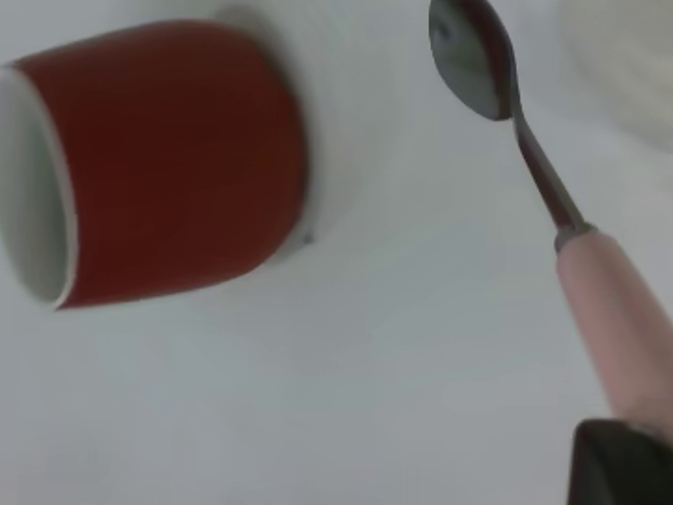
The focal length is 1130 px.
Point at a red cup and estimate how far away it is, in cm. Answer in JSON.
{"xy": [150, 155], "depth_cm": 34.2}
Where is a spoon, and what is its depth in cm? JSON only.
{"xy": [655, 384], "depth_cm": 12.4}
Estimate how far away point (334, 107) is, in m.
0.363
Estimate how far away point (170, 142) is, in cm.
34.6
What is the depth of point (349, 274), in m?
0.375
